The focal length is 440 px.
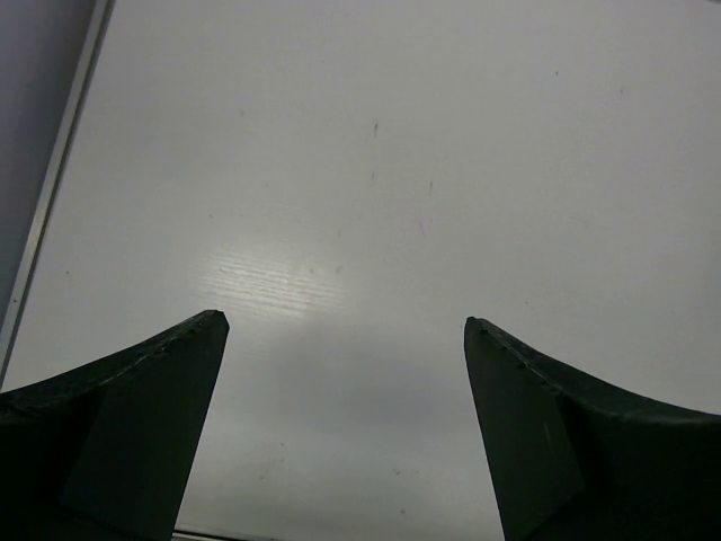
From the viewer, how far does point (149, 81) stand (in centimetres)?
45.8

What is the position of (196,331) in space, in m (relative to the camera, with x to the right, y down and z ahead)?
(-0.047, 0.016, 0.126)

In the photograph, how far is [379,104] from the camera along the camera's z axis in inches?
18.99

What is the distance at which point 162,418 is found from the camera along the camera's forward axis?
0.105 metres

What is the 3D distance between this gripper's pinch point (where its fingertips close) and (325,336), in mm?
308

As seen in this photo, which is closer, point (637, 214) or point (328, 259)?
point (328, 259)

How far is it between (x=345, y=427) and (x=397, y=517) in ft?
0.345

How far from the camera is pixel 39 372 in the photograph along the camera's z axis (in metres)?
0.420

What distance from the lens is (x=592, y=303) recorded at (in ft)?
1.595

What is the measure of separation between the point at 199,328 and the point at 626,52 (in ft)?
1.987

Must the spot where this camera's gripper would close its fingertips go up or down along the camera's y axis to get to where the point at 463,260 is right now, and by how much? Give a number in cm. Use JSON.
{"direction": "up", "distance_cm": 3.1}

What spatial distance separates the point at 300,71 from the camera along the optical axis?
0.476 m

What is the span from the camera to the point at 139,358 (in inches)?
3.91

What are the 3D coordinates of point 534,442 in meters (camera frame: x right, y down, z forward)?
(0.036, 0.035, 0.091)

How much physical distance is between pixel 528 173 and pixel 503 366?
43.4cm

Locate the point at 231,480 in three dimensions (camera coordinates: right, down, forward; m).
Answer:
(-0.126, 0.202, 0.430)

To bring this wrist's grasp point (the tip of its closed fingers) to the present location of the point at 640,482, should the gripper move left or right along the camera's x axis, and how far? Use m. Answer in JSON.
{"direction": "right", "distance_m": 0.043}

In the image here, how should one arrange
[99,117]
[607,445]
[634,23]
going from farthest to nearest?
[634,23], [99,117], [607,445]

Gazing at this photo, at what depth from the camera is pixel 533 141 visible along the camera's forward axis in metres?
0.497

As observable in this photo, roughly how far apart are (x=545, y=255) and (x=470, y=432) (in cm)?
20.8

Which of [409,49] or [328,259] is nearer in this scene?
[328,259]

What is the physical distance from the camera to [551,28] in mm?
515

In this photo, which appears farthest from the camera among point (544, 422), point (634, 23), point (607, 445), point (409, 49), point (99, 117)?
point (634, 23)

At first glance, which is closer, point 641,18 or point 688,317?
point 688,317

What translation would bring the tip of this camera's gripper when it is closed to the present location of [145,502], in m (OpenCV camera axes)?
(-0.042, 0.034, -0.052)

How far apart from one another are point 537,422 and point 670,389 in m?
0.514

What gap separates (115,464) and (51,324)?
42.4cm
